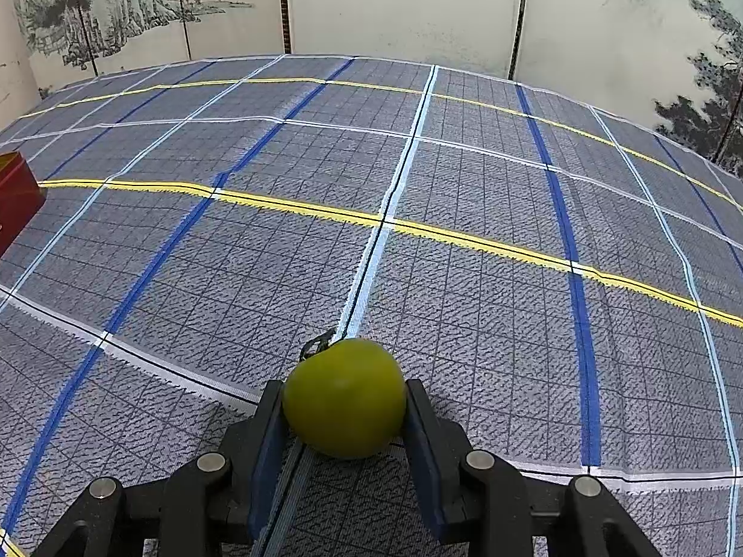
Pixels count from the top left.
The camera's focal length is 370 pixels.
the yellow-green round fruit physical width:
3.5 cm
